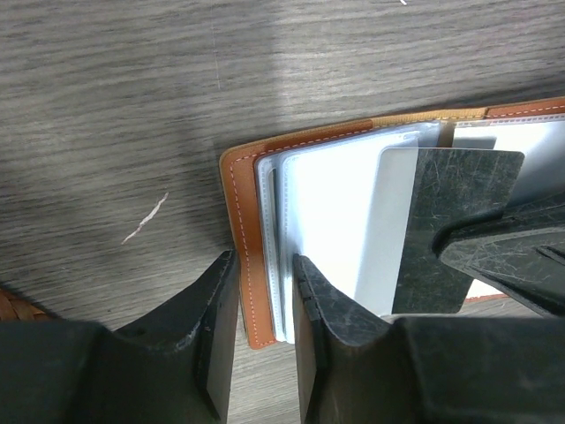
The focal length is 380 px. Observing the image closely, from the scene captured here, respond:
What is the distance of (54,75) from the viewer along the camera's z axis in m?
0.104

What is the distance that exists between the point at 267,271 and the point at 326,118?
0.221 feet

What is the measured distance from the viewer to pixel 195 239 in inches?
5.75

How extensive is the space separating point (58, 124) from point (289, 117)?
72 mm

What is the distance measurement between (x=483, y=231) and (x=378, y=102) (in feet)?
0.224

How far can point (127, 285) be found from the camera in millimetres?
148

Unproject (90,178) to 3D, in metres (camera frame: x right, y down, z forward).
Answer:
(-0.063, -0.011, 0.122)

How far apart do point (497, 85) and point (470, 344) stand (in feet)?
0.482

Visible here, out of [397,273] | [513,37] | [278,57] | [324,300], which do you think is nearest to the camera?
[324,300]

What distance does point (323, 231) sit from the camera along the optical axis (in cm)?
16.1

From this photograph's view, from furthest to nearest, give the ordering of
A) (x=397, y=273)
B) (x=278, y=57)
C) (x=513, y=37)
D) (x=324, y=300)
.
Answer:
(x=397, y=273), (x=513, y=37), (x=278, y=57), (x=324, y=300)

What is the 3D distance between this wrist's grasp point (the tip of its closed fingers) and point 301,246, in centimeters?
2.1

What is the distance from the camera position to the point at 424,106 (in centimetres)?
14.5

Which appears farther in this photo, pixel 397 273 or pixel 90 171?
pixel 397 273

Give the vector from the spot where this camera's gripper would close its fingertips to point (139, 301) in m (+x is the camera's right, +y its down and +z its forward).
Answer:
(-0.051, 0.018, 0.005)

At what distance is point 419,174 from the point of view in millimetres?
151

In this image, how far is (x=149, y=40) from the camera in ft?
0.351

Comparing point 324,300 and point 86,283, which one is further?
point 86,283

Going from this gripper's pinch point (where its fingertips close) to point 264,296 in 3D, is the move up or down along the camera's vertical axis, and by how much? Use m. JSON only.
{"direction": "down", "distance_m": 0.019}

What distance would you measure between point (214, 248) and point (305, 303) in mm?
67

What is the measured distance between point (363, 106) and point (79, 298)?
12.9 cm

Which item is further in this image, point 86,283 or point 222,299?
point 86,283

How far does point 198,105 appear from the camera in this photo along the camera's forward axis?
12.0cm

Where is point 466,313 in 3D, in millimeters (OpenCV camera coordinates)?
(106, 58, 222)

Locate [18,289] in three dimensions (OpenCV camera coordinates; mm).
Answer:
(-97, 28, 135)

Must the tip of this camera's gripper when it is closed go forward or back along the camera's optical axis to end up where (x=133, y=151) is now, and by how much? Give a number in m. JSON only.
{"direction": "back", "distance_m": 0.027}

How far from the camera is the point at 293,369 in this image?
20.8 cm
